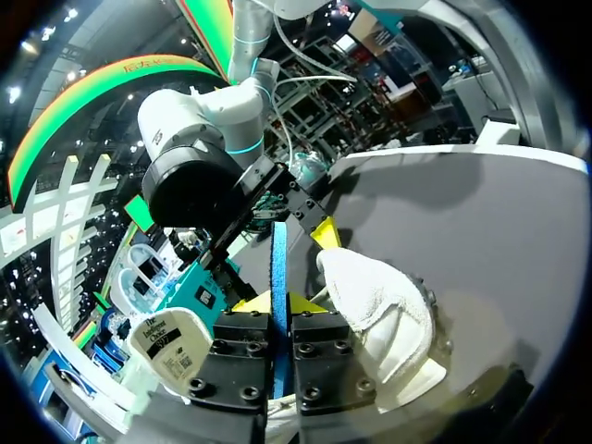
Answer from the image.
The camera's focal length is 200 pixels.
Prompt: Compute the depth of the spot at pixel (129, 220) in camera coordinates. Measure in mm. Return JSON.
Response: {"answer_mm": 5723}

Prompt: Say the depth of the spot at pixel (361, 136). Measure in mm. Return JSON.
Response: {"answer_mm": 2388}

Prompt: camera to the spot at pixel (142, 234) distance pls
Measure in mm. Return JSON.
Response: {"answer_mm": 5993}

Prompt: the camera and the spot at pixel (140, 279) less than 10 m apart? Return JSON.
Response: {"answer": true}

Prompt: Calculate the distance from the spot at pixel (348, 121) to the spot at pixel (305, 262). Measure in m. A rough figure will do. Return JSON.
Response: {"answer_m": 2.28}

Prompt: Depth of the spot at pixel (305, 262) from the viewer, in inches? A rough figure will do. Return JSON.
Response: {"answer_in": 15}

